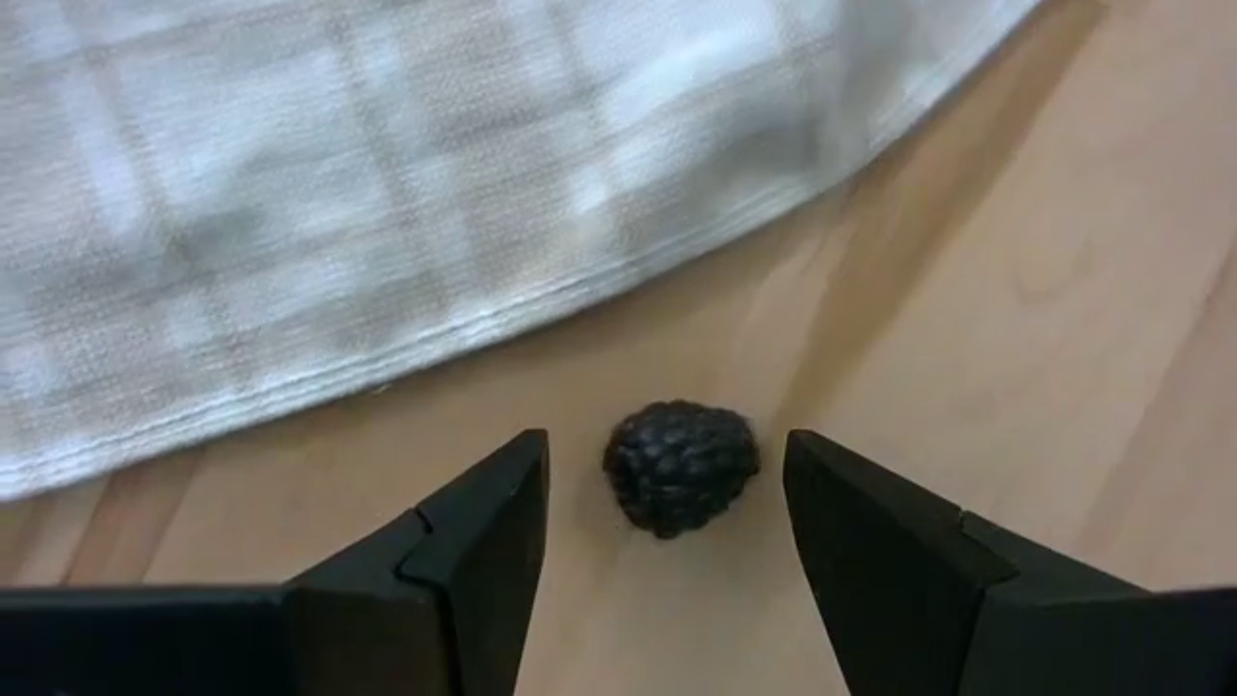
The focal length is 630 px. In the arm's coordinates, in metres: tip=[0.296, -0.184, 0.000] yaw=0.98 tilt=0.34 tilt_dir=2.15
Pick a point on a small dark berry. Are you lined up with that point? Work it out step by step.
Small dark berry: at (681, 464)
Going straight down, the gripper lands at: (679, 461)
Offset right in the picture ≈ 0.000 m
Offset up in the picture ≈ 0.000 m
Picture right, in the arm's axes = (cos(yaw), sin(yaw)) = (cos(0.98), sin(0.98)) = (0.557, 0.830)
Picture up, in the arm's axes = (-sin(yaw), cos(yaw)) = (-0.830, 0.557)
Move = offset right × picture right + offset up × picture up = 0.000 × (0.557, 0.830) + 0.000 × (-0.830, 0.557) = (0.000, 0.000) m
New position = tip + move = (0.296, -0.184) + (0.000, 0.000) = (0.296, -0.184) m
Distance to move = √(0.000² + 0.000²) = 0.000 m
Lined up (within 0.02 m)? 0.000 < 0.02, so yes
